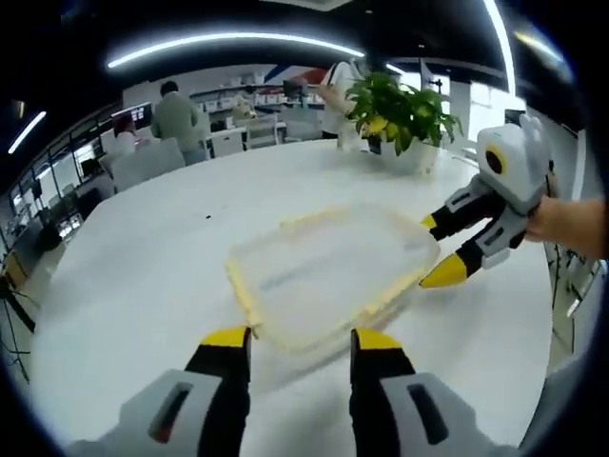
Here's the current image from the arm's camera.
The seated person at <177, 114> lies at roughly one hundred fifty-six centimetres from the camera.
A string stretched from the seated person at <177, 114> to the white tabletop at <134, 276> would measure two hundred nineteen centimetres.
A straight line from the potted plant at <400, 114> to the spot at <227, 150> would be two hundred sixty-nine centimetres long.
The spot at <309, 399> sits twelve centimetres from the camera.
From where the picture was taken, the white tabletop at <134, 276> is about twenty-two centimetres away.
